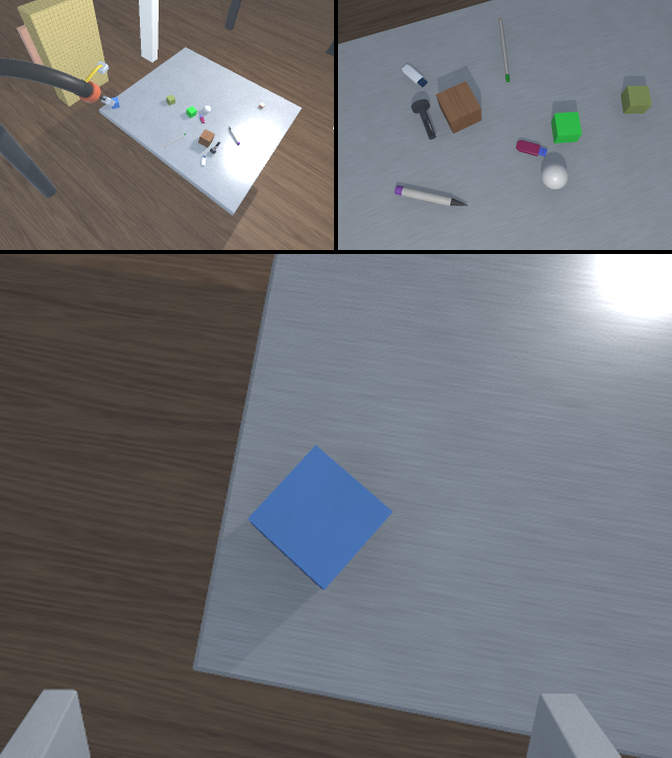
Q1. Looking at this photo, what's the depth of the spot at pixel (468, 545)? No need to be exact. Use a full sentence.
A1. The distance from the camera to the spot at pixel (468, 545) is 25 cm.

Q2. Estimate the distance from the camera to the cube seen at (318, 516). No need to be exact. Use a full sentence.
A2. The camera sees the cube seen at (318, 516) at a depth of 20 cm.

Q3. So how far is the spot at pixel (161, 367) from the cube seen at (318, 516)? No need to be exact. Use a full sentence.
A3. The real-world distance between the spot at pixel (161, 367) and the cube seen at (318, 516) is approximately 93 cm.

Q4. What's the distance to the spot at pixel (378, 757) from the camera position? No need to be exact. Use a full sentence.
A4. The range from the camera to the spot at pixel (378, 757) is 95 cm.

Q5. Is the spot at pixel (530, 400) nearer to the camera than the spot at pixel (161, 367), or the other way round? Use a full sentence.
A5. Of the spot at pixel (530, 400) and the spot at pixel (161, 367), the one nearer the lens is the spot at pixel (530, 400).

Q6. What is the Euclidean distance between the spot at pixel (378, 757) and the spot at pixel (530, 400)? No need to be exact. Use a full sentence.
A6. The real-world distance between the spot at pixel (378, 757) and the spot at pixel (530, 400) is approximately 84 cm.

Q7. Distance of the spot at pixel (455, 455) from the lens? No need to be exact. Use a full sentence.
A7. The distance from the camera to the spot at pixel (455, 455) is 25 cm.

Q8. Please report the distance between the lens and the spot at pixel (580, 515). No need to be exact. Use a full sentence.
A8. The scene depth at the spot at pixel (580, 515) is 25 cm.

